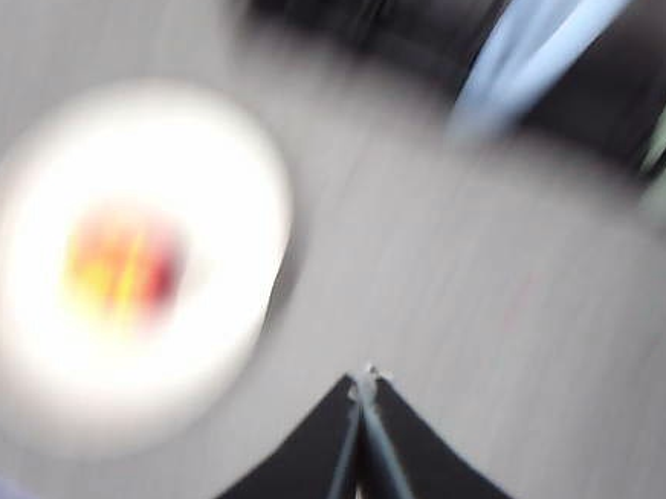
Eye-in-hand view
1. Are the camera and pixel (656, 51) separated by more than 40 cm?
Yes.
